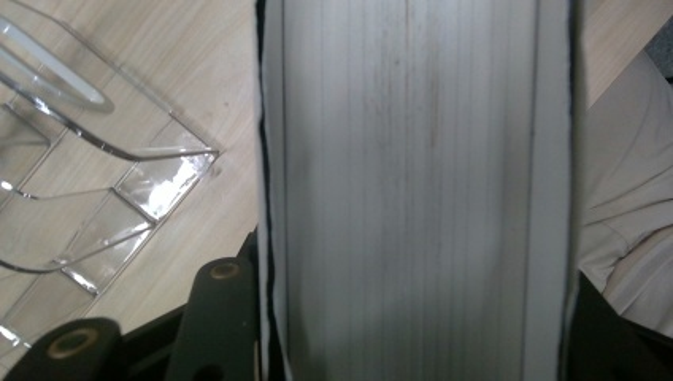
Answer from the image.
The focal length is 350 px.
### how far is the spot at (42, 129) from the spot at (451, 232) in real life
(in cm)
32.4 cm or so.

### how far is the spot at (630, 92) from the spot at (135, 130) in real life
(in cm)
46.1 cm or so.

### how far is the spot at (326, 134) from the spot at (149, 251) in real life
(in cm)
27.2 cm or so.

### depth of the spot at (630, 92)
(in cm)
The depth is 34.2 cm.

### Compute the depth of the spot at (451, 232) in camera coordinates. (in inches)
Estimated at 2.5 in.

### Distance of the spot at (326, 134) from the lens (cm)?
That's 6.2 cm.

